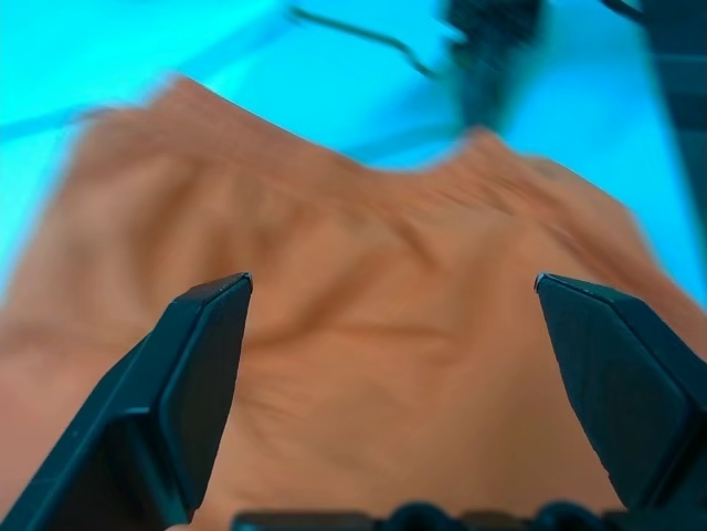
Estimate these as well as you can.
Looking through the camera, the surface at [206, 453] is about 2.9 inches away.
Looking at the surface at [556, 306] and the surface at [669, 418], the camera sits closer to the surface at [669, 418].
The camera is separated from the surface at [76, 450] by 2.2 inches.
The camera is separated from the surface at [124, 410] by 2.3 inches.
